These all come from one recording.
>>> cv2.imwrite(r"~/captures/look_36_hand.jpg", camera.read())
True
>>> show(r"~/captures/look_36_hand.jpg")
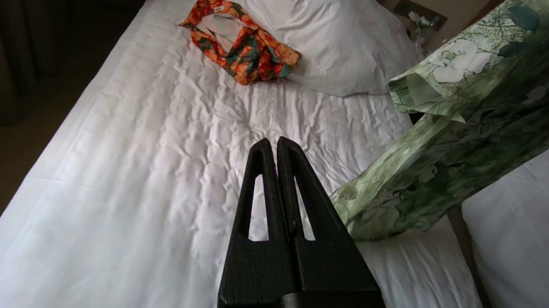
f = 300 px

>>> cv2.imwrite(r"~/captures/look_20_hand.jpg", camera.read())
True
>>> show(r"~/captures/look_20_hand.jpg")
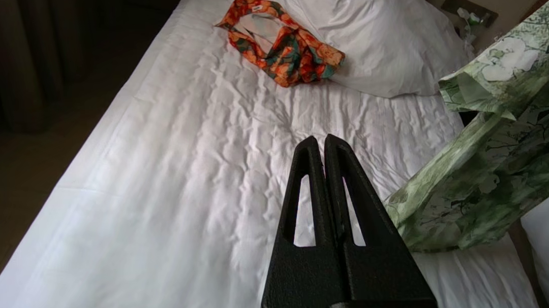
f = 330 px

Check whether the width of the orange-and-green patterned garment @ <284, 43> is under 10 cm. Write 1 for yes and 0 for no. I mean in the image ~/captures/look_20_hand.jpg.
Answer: 0
